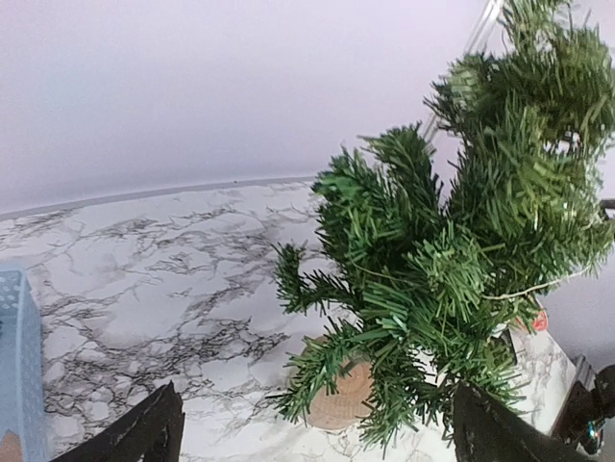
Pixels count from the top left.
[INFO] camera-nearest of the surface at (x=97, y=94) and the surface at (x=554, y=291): surface at (x=97, y=94)
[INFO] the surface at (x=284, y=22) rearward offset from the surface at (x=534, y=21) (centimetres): 33.4
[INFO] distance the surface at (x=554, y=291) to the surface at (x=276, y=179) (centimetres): 71.2
